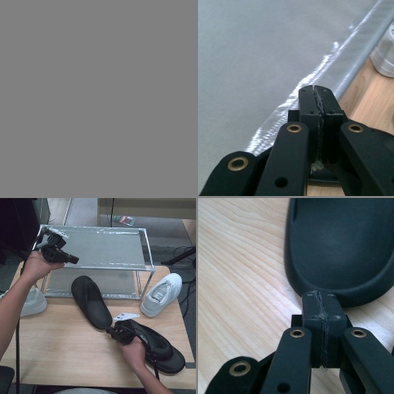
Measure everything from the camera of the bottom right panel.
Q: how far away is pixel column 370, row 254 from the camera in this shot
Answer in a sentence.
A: From the viewpoint of this photo, pixel column 370, row 254 is 103 millimeters away.
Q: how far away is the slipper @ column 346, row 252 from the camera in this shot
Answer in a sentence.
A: From the viewpoint of this photo, the slipper @ column 346, row 252 is 117 millimeters away.
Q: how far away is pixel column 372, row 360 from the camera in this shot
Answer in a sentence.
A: From the viewpoint of this photo, pixel column 372, row 360 is 56 millimeters away.
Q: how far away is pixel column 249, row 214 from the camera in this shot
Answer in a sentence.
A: From the viewpoint of this photo, pixel column 249, row 214 is 210 millimeters away.
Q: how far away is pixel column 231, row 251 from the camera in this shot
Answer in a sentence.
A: From the viewpoint of this photo, pixel column 231, row 251 is 187 millimeters away.
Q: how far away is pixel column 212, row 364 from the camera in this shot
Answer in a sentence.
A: From the viewpoint of this photo, pixel column 212, row 364 is 135 millimeters away.
